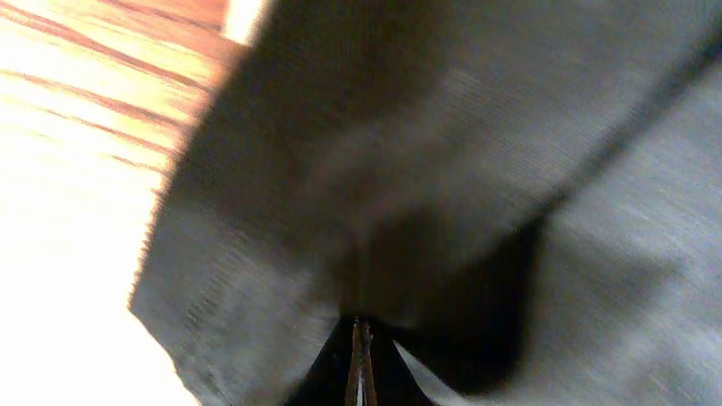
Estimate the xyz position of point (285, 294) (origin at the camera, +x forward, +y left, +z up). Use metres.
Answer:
(0.095, 0.020, -0.024)

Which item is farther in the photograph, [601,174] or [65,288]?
[65,288]

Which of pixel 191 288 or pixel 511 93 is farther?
pixel 191 288

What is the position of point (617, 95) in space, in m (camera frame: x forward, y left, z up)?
(0.065, -0.046, 0.020)

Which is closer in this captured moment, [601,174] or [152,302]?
[601,174]

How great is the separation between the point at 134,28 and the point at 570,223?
0.311 ft

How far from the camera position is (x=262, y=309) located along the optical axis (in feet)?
0.322

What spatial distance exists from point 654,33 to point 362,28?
4.7 centimetres

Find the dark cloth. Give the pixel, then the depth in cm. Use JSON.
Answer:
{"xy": [452, 147], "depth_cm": 7.4}

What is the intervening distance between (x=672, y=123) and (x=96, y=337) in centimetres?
15.5

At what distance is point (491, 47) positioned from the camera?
0.062 meters

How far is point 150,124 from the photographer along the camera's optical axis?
71mm

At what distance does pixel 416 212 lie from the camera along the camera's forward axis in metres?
0.082

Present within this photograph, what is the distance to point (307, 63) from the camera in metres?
0.065

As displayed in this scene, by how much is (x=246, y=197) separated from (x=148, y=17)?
1.47 inches

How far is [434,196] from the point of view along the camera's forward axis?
0.080 meters

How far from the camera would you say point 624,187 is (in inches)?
3.01

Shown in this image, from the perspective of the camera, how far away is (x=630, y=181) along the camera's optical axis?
76 millimetres
